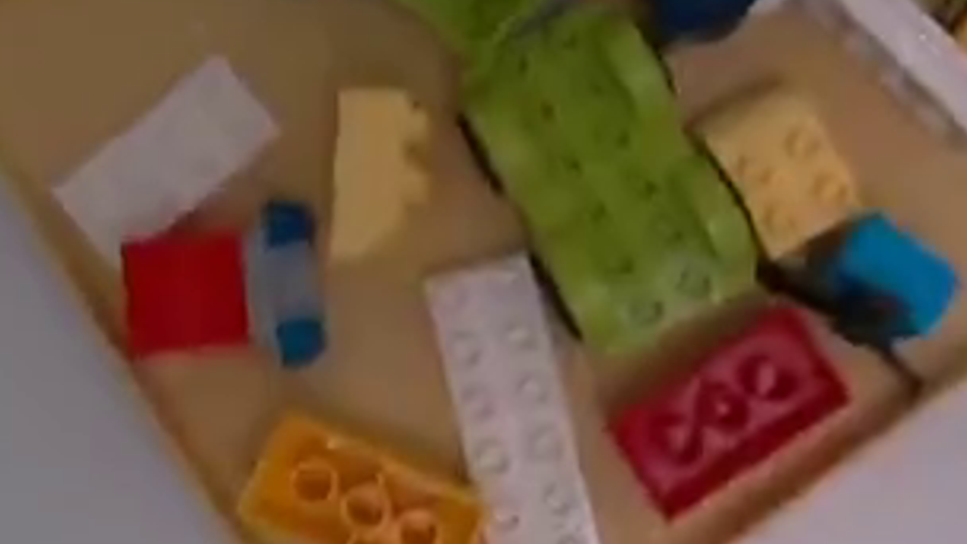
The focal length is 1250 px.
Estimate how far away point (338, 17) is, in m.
0.38
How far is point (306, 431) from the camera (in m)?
0.35
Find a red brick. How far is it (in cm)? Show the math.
Pixel: (726, 408)
Endpoints: (635, 472), (823, 347)
Size in the image = √((823 − 635)² + (472 − 347)²) = 226 px
Real size ≈ 6.4 cm
Depth = focal length × real size ÷ size in the image = 1250 × 6.4 ÷ 226 = 35.4 cm
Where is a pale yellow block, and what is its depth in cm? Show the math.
Pixel: (780, 170)
Endpoints: (747, 100), (822, 229)
Size in the image = √((822 − 747)² + (229 − 100)²) = 149 px
Real size ≈ 4.4 cm
Depth = focal length × real size ÷ size in the image = 1250 × 4.4 ÷ 149 = 36.9 cm
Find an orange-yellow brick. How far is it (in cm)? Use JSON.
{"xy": [361, 510], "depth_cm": 34.9}
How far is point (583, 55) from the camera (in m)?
0.36
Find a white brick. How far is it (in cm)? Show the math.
Pixel: (516, 427)
Endpoints: (463, 442), (571, 416)
Size in the image = √((571 − 463)² + (442 − 416)²) = 111 px
Real size ≈ 3.2 cm
Depth = focal length × real size ÷ size in the image = 1250 × 3.2 ÷ 111 = 36.0 cm
